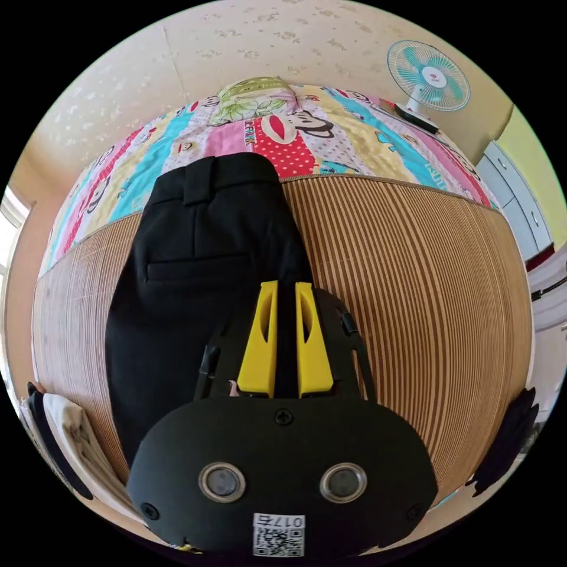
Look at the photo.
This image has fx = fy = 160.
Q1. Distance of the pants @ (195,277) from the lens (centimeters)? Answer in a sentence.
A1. Its depth is about 13.6 centimetres.

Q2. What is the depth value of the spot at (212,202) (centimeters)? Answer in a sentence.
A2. The camera is 14.7 centimetres from the spot at (212,202).

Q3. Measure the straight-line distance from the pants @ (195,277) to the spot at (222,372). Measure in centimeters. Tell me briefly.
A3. Just about 10.1 centimetres.

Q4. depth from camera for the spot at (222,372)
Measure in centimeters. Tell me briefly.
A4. Looks like 6.4 centimetres.

